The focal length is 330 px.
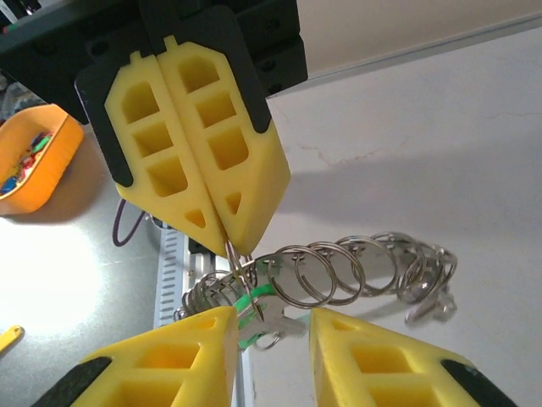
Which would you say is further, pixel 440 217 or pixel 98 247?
pixel 98 247

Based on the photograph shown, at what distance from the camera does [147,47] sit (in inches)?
3.94

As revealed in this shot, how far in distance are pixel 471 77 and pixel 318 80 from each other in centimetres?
26.5

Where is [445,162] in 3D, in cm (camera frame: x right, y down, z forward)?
(25.3, -5.9, 47.7)

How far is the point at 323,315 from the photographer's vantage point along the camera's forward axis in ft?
0.276

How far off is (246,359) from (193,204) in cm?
34.2

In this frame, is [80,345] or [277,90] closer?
[277,90]

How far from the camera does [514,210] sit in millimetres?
413

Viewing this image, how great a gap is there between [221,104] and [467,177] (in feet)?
1.498

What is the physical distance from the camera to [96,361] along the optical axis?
63 mm

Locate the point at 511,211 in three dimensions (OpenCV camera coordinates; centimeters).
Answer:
(30.4, 1.0, 41.3)

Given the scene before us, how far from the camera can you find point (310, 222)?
0.471m

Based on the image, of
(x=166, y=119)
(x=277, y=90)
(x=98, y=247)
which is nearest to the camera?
(x=166, y=119)

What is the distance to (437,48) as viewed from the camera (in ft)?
2.062

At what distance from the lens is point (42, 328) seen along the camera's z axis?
472 millimetres

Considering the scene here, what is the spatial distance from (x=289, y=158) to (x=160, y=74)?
1.503 ft

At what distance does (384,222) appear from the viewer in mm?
445
